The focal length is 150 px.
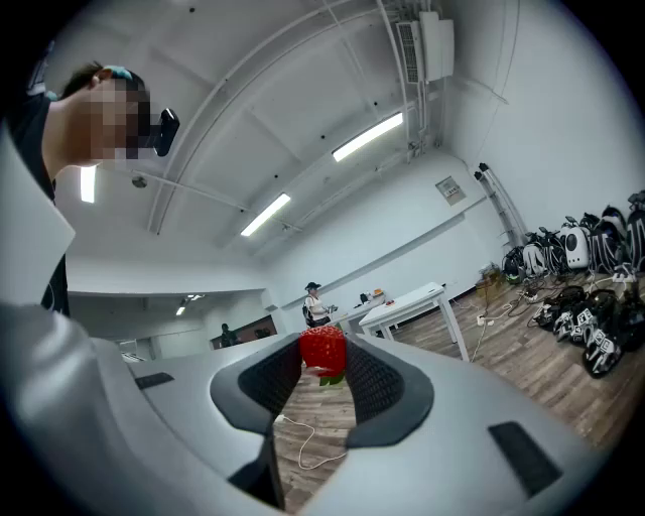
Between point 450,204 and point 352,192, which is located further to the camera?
point 352,192

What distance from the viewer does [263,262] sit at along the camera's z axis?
4.582 metres

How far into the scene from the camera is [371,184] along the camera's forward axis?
3.240 m

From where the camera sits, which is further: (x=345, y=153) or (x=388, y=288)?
(x=388, y=288)

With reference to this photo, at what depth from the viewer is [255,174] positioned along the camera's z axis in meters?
2.381

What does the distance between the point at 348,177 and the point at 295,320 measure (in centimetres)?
386.4

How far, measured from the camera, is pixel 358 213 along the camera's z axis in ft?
11.018

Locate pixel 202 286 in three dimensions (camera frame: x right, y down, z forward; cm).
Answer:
(-254.9, 60.3, 267.7)

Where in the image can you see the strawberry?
(324, 349)

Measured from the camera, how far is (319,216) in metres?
3.813

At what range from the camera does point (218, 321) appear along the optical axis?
5857mm

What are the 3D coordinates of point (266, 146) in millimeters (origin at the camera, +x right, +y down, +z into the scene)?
(-897, -1762, 2008)

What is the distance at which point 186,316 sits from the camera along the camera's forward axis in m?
5.323

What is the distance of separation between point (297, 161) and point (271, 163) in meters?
0.477

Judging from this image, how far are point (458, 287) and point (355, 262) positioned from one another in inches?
87.07

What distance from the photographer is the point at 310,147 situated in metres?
2.288

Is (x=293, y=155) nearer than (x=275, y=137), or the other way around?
(x=275, y=137)

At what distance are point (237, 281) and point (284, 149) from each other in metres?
3.125
